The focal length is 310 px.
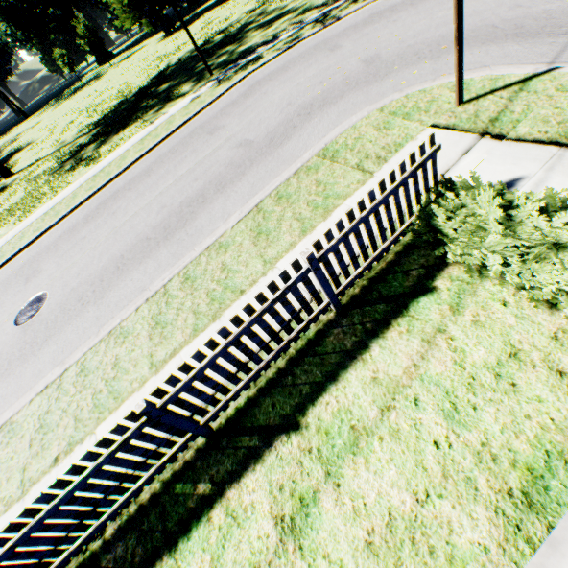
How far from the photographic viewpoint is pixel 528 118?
5025 mm

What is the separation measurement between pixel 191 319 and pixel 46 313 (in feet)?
18.0

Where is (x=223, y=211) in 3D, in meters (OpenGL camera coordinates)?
(-1.52, 1.83, -7.70)

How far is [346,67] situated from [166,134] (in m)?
8.01

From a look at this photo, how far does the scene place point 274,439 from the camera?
3881 millimetres

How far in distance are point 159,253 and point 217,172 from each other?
3.13 m

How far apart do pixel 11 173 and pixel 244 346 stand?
102 feet

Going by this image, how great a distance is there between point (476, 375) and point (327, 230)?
232 centimetres

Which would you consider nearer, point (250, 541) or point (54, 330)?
point (250, 541)

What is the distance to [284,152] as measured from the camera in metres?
8.16

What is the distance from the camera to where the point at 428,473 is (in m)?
3.04

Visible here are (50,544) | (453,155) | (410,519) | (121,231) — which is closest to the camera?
(410,519)

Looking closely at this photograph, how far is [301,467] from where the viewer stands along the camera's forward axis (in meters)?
3.57

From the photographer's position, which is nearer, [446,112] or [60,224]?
[446,112]

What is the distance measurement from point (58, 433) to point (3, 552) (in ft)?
7.74

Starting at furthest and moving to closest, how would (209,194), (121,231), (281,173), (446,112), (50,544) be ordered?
1. (121,231)
2. (209,194)
3. (281,173)
4. (446,112)
5. (50,544)

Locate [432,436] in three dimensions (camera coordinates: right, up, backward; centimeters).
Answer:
(155, -158, -320)

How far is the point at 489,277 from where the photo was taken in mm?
3758

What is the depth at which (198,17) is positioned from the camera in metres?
38.0

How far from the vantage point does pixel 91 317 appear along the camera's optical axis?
24.3 feet

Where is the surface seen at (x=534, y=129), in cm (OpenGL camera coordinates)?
(407, 251, -483)

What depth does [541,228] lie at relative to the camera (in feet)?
10.9

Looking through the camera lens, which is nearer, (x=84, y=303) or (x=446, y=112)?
(x=446, y=112)
